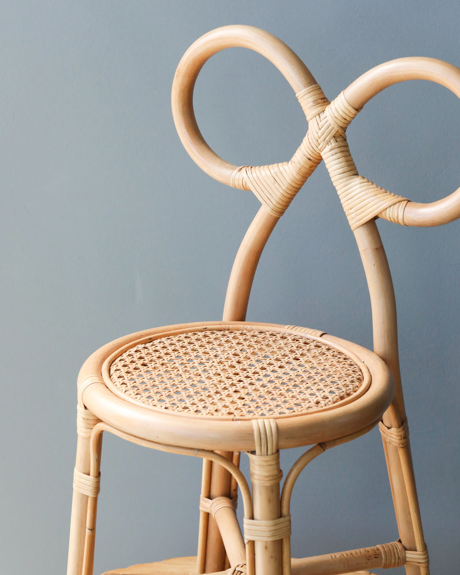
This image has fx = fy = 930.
Question: The circular seat rim at column 232, row 427: how long in m? Digits only.
Answer: 0.32

Question: Estimate how far from the lens the circular seat rim at column 232, row 427 is. Report lengths in m. Digits only.
Answer: 0.93

